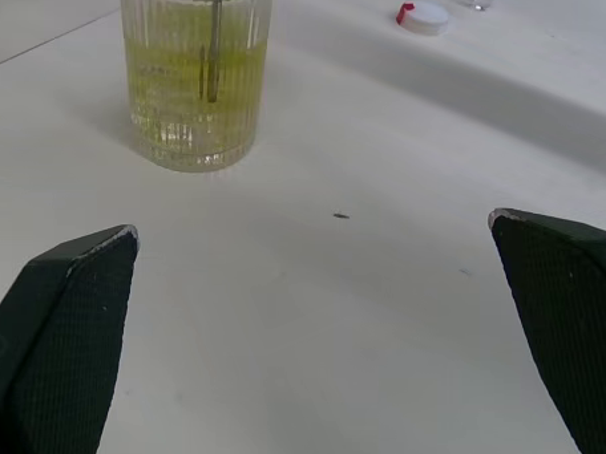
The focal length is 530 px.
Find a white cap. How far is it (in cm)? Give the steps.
Location: (424, 17)
Opposite edges: (400, 9), (447, 24)
Size in pixels = sqrt((447 - 400)**2 + (24 - 9)**2) = 49 px
Physical size ~ 3.9 cm
Depth = focal length * physical size / size in pixels = 530 * 3.9 / 49 = 42.2 cm
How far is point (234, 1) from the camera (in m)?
0.219
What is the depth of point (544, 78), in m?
0.386
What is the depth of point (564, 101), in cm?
36.7
